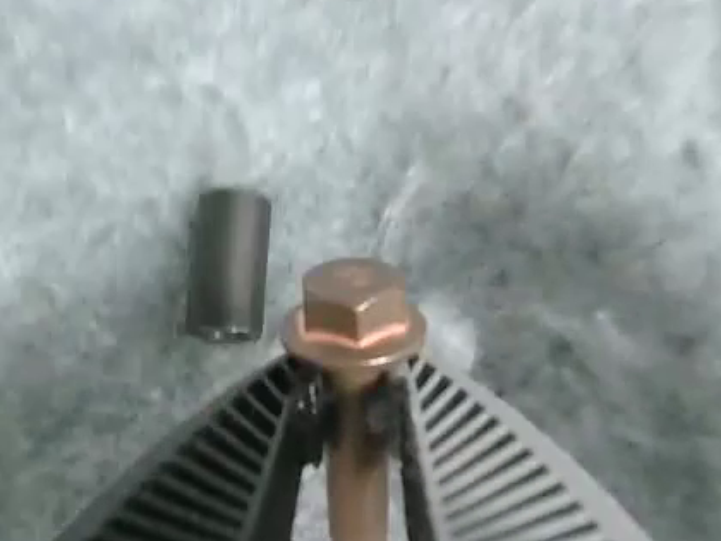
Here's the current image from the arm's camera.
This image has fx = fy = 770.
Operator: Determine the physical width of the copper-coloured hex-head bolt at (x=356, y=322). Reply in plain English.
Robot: The breadth of the copper-coloured hex-head bolt at (x=356, y=322) is about 0.019 m.
